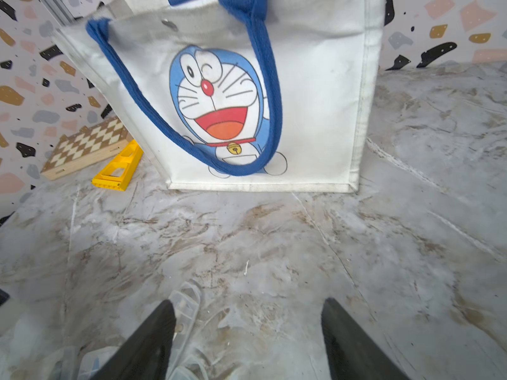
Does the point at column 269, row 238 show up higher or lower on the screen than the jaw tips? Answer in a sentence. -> The point at column 269, row 238 is higher in the camera image.
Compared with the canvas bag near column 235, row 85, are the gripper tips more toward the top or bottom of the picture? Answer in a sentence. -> The gripper tips are nearer the bottom of the picture than the canvas bag near column 235, row 85.
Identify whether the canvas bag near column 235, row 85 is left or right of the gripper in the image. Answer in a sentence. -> The side of the gripper that the canvas bag is on is the left.
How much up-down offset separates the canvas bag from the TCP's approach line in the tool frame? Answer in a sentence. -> For the arm to point straight at the canvas bag, its up/down shift in the gripper's own frame is 3.1in up.
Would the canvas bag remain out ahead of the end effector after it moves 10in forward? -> No.
